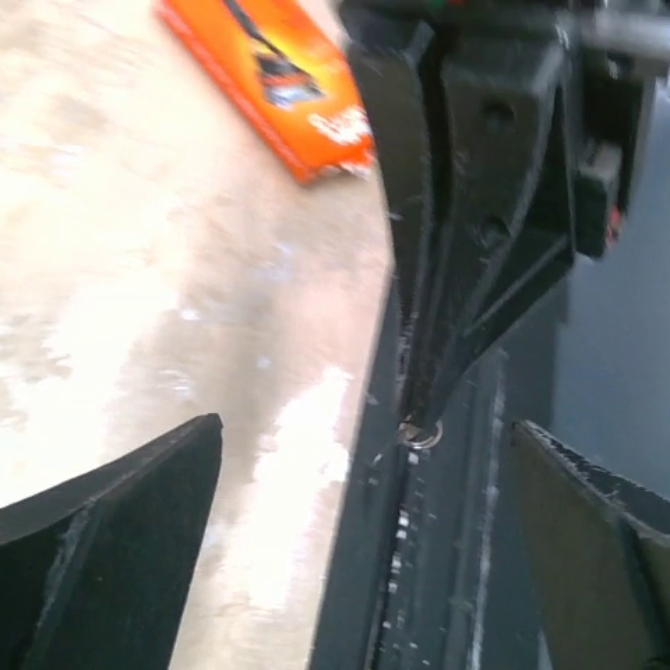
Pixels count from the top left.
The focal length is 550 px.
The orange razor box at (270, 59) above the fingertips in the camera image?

Yes.

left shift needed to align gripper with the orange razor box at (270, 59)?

yes

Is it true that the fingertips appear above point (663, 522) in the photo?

Yes.

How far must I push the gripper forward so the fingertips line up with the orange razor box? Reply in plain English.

Something like 35 centimeters.

